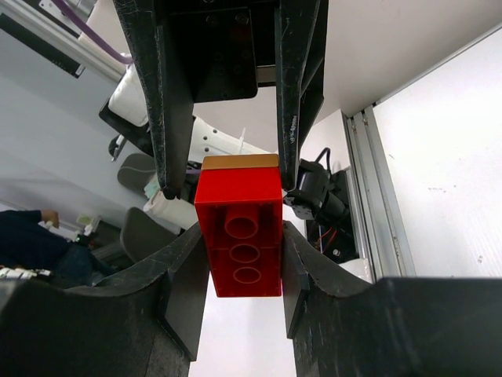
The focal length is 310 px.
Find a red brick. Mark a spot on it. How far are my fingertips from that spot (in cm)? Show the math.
Where the fingertips would meet: pixel (245, 225), depth ≈ 14.9 cm
Red brick: pixel (241, 236), depth ≈ 11.6 cm
Ahead = object depth - fingertip depth = 11.6 - 14.9 = -3.3 cm
Right of the fingertips ≈ 0.0 cm
Down from the fingertips ≈ 0.0 cm
Straight-line distance = sqrt(ahead^2 + right^2 + down^2) = sqrt((-3.3)^2 + 0.0^2 + 0.0^2) = 3.3 cm
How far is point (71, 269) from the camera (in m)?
2.107
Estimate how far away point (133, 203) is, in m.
2.879
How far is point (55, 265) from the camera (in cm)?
207.1
